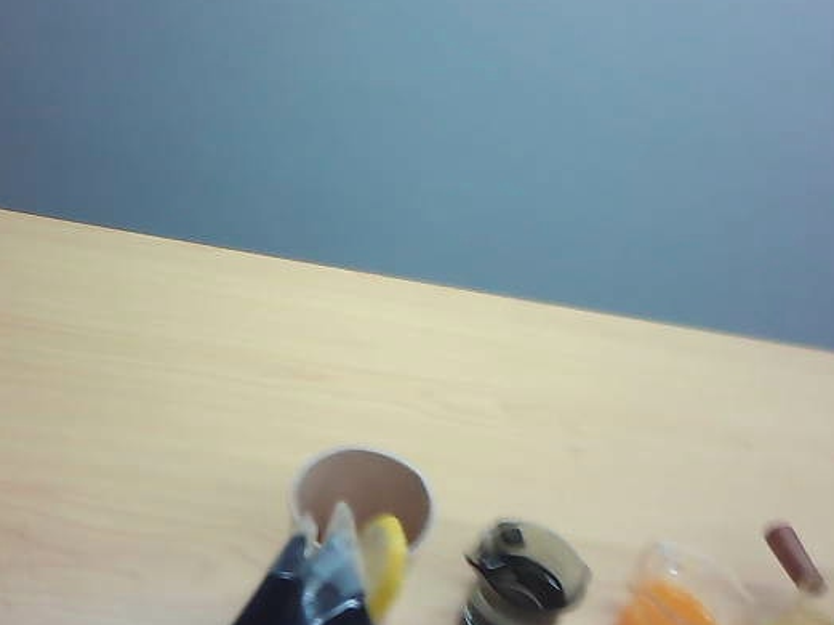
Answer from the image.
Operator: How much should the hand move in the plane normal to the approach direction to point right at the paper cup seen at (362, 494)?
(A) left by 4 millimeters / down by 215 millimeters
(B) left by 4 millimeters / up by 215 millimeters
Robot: A
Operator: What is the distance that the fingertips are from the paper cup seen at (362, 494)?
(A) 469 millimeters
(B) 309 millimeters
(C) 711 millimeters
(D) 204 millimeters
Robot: B
